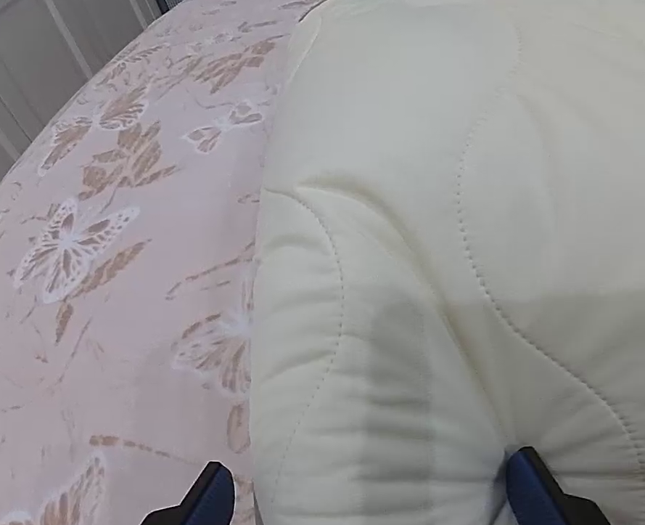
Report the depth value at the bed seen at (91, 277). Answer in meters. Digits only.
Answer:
0.268
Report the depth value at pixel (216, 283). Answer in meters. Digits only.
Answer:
0.236
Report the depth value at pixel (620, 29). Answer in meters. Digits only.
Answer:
0.113
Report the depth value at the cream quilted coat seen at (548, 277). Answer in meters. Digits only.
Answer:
0.096
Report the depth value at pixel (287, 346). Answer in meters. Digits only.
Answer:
0.109
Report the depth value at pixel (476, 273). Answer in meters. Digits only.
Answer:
0.104
